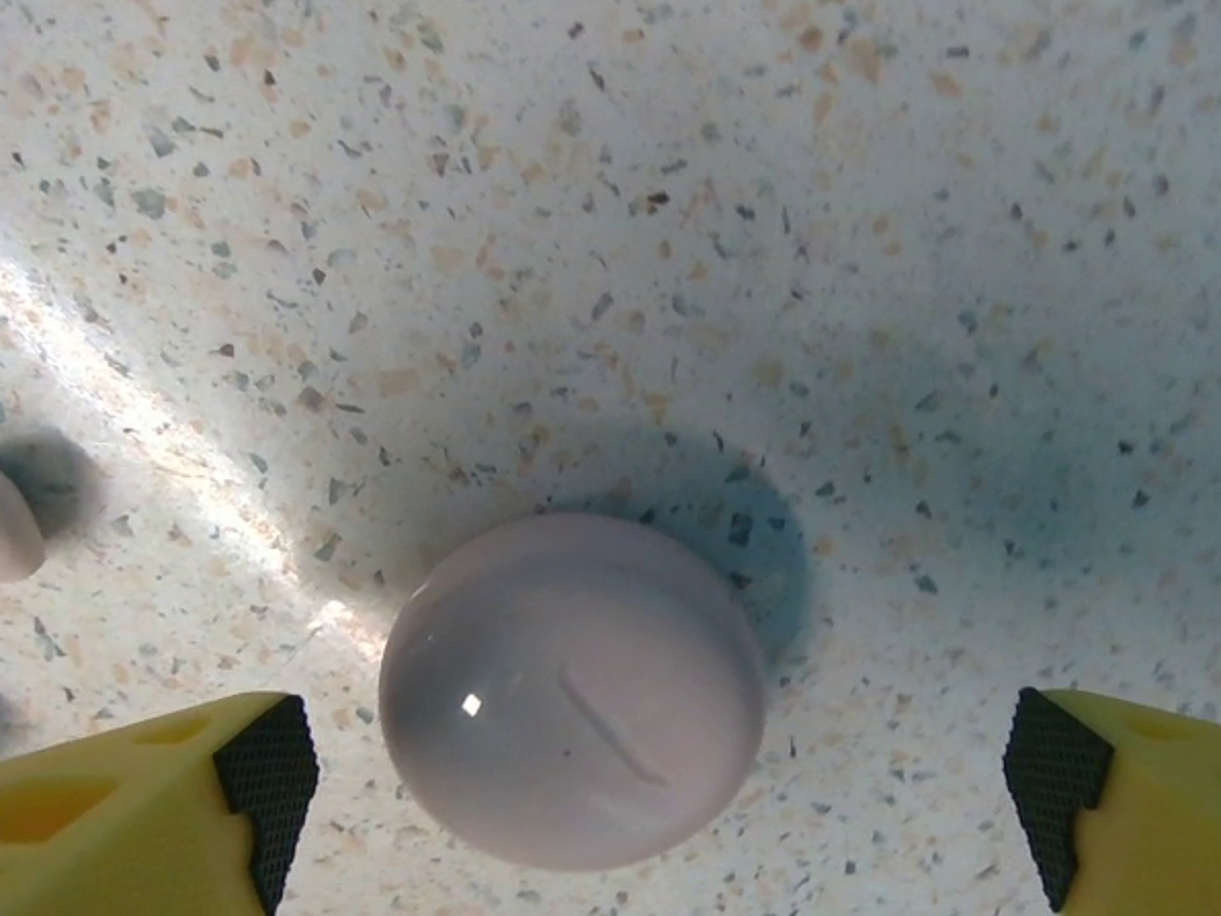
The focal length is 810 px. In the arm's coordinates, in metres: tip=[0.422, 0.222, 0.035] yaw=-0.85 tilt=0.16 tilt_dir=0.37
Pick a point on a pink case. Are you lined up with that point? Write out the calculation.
Pink case: at (572, 687)
Spot straight below the gripper: (656, 709)
Gap right in the image ≈ -0.010 m
Gap up in the image ≈ 0.004 m
Image right, in the arm's axes = (cos(yaw), sin(yaw)) = (cos(-0.85), sin(-0.85)) = (0.660, -0.751)
Image up, in the arm's axes = (-sin(yaw), cos(yaw)) = (0.751, 0.660)
Move = gap right * image right + gap up * image up = -0.010 * (0.660, -0.751) + 0.004 * (0.751, 0.660) = (-0.004, 0.010) m
Target = tip + move = (0.422, 0.222) + (-0.004, 0.010) = (0.418, 0.232) m
Distance to move = sqrt((-0.004)^2 + 0.010^2) = 0.011 m
Lined up (within 0.02 m)? 0.011 < 0.02, so yes
